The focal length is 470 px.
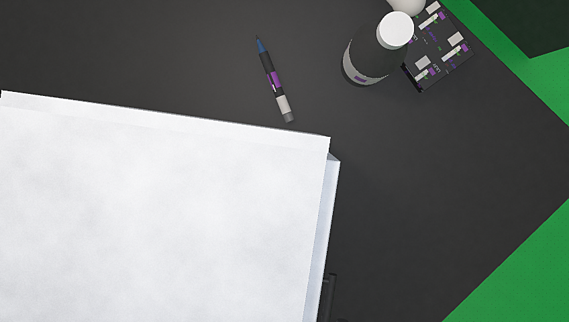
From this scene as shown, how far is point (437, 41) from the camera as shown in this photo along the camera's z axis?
604 millimetres

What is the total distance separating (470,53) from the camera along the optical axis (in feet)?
1.98

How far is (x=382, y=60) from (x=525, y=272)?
4.004 feet

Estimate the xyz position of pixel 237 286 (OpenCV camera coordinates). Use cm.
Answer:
(-3.6, 9.7, 36.1)

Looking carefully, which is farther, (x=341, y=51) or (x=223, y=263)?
(x=341, y=51)

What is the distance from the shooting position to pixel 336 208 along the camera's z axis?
0.65 meters

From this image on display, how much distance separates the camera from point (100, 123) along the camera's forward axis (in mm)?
357

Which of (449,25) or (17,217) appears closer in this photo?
(17,217)

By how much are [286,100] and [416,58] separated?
0.18 m

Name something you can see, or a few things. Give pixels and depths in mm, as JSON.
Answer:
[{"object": "box", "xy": [433, 48], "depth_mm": 605}, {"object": "bottle", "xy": [377, 49], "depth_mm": 447}, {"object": "marker", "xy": [274, 82], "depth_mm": 631}]

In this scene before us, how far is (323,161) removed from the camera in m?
0.35

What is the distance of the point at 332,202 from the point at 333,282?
9.42 inches

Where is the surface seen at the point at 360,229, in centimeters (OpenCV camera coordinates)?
(10.6, 9.6, 65.3)

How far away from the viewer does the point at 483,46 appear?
2.068ft

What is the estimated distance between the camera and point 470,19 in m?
1.38

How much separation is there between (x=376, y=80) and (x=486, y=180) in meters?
0.23

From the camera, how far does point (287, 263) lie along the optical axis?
1.177 feet

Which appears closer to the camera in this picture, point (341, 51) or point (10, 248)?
point (10, 248)
